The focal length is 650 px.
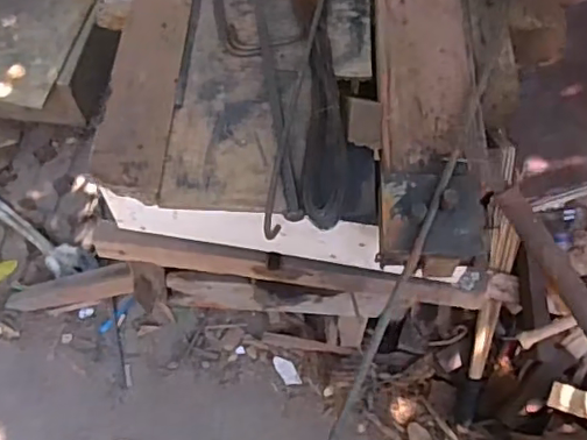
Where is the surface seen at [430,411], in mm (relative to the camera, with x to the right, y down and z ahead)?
(263, 363, 1263)

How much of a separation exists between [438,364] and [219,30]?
754 mm

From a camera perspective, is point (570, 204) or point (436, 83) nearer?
point (436, 83)

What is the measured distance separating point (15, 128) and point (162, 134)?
1.029 metres

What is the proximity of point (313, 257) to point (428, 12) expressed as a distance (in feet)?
1.109

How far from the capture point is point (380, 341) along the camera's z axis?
4.181 feet

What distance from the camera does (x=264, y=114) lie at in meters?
0.765

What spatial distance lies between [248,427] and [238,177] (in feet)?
2.537

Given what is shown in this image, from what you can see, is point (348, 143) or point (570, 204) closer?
point (348, 143)

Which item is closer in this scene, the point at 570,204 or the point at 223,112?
the point at 223,112

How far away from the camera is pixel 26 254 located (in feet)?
4.851

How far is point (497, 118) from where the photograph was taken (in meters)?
0.761

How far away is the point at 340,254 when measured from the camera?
31.71 inches

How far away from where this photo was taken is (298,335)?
1.385 m

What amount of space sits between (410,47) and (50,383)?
1.039 metres

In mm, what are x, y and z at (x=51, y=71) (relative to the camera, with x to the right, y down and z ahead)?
(-541, -335, 1448)

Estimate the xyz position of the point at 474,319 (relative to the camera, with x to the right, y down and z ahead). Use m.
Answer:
(0.334, 0.181, 1.201)

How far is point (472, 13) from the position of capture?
0.788 metres

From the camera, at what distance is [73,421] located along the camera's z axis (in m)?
1.354

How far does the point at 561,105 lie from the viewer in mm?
1028

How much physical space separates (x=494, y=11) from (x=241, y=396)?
3.022ft
